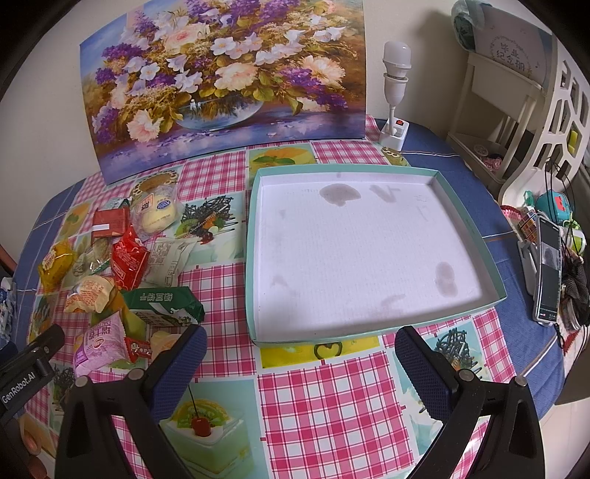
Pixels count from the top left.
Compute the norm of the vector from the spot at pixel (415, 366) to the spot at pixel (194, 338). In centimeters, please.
about 10 cm
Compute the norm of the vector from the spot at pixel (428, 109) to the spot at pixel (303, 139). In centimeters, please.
about 39 cm
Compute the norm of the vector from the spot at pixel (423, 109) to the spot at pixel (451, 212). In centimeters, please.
about 38 cm
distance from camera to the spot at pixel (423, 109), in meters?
about 0.44 m
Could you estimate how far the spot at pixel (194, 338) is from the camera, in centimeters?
about 9 cm
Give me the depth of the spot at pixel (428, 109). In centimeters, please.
about 44 cm
